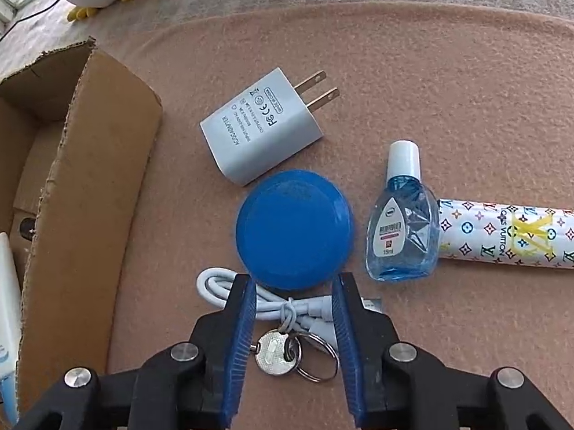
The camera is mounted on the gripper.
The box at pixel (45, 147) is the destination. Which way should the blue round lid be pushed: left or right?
left
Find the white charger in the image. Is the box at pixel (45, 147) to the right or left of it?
left
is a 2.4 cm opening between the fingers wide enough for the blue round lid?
no
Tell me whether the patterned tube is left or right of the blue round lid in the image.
right
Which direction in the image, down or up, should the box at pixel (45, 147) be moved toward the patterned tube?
down
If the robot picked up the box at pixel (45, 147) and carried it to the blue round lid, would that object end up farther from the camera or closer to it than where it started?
closer
